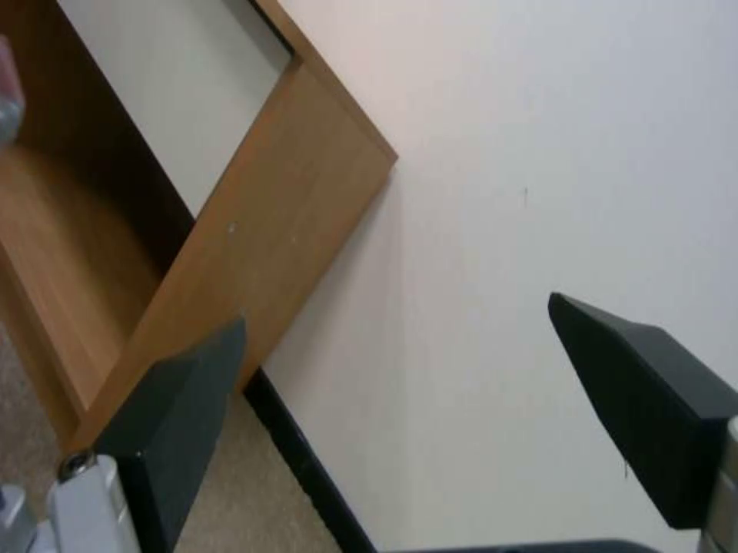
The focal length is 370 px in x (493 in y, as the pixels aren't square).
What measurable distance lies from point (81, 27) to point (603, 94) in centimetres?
67.5

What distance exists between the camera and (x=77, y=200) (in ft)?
1.919

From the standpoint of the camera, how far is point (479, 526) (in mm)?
614

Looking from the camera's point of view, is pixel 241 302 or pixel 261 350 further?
pixel 261 350

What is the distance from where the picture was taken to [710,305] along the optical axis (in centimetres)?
50.9

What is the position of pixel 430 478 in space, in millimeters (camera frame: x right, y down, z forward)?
(105, 259, 638)

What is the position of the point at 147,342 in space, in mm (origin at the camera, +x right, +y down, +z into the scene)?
(-233, 51, 391)

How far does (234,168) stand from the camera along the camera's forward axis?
348mm

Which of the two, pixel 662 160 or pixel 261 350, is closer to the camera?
pixel 662 160

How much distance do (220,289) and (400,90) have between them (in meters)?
0.396

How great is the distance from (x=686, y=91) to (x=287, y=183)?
21.73 inches

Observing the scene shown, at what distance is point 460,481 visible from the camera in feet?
2.040

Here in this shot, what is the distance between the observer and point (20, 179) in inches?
20.88

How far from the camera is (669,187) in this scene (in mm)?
521

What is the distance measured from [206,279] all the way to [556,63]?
1.795 ft

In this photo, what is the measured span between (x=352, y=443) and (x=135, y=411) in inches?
25.01

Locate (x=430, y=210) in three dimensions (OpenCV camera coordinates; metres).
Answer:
(0.104, -0.084, 0.627)

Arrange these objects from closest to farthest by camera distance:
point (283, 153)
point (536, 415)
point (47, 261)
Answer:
point (283, 153) < point (47, 261) < point (536, 415)

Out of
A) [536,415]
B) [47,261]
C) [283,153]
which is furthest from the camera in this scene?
[536,415]

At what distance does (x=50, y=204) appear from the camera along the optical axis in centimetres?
54.4

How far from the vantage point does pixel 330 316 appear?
691 millimetres

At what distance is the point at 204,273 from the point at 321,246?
22.1 centimetres

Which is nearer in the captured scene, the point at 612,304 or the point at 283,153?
the point at 283,153
